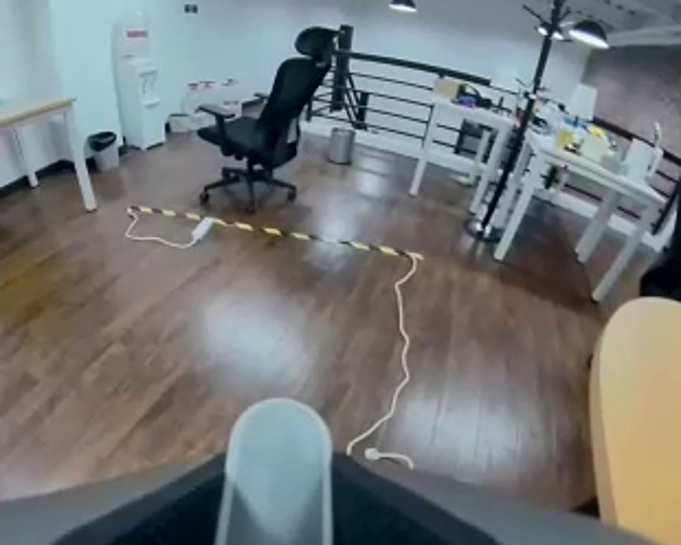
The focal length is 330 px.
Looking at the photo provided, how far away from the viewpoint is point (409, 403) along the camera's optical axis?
116.5 centimetres

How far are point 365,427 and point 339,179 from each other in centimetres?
208.5

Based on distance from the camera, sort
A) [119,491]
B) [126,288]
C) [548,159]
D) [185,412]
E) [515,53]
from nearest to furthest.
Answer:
[119,491]
[185,412]
[126,288]
[548,159]
[515,53]

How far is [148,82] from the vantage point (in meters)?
2.470

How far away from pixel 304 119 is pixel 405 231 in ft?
7.708

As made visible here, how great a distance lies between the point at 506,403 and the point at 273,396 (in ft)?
3.026

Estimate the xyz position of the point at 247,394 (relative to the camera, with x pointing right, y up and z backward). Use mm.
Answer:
(-316, -426, -1061)

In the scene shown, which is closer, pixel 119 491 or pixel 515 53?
pixel 119 491

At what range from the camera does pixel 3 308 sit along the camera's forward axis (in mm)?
1038

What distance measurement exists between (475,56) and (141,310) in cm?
670.0

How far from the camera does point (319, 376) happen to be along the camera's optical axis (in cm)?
118.4

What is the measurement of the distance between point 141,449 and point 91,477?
7.14 inches

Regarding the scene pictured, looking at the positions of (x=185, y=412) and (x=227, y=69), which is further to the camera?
(x=227, y=69)

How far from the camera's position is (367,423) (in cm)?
107.3

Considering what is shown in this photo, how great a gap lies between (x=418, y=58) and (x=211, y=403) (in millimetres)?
6654

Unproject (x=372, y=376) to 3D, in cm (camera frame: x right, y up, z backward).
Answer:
(12.7, -39.6, -122.9)

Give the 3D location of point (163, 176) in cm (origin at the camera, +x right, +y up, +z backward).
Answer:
(-136.4, 76.9, -228.2)

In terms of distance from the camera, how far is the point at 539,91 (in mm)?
1786

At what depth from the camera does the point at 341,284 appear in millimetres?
1625

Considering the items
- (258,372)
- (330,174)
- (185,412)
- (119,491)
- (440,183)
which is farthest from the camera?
(440,183)

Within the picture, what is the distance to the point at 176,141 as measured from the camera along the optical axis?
117.87 inches

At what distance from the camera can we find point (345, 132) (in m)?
2.814

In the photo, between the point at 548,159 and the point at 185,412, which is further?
the point at 548,159
